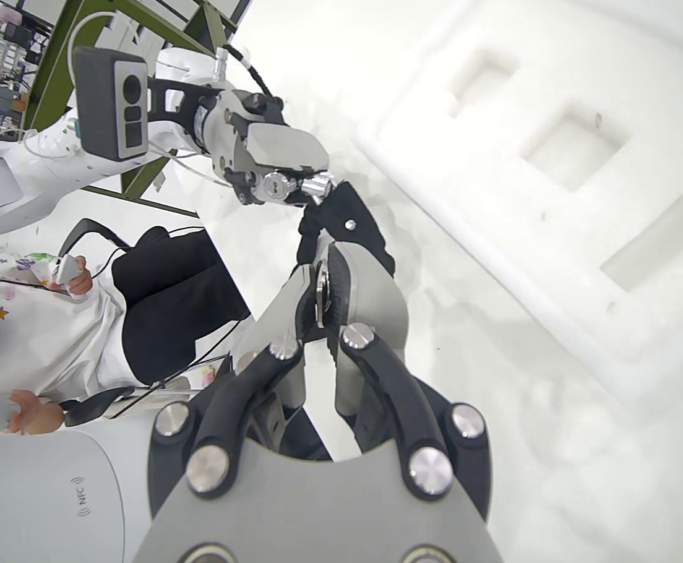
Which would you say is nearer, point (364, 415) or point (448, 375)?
point (364, 415)

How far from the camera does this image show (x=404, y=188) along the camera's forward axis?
0.860ft

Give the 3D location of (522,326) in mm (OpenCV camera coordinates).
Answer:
(149, 38, 247)

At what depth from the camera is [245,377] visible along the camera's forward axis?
0.076 meters

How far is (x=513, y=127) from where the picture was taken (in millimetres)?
221

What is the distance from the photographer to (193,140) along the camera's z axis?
275mm

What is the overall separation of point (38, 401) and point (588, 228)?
3.464 feet

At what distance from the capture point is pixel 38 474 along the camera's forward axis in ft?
0.850

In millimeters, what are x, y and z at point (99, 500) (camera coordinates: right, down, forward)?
(-245, 223, 282)

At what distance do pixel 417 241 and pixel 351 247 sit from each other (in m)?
0.192

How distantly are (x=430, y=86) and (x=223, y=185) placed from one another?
364 millimetres

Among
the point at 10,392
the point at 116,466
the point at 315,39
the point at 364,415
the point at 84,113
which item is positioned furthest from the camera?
the point at 10,392

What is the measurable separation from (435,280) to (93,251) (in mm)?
1053

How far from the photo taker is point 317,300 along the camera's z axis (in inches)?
4.68

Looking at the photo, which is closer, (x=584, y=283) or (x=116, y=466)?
(x=584, y=283)

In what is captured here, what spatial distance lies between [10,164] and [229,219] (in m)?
0.263

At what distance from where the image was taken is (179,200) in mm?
1669

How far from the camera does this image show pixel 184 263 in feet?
2.480

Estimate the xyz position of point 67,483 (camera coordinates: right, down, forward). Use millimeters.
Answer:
(-271, 202, 272)

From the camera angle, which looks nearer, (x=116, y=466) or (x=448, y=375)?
(x=448, y=375)

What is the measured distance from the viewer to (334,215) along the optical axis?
0.218 metres

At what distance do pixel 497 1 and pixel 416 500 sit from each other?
34.0cm

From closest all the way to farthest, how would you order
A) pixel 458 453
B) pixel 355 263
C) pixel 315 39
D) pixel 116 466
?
pixel 458 453
pixel 355 263
pixel 116 466
pixel 315 39
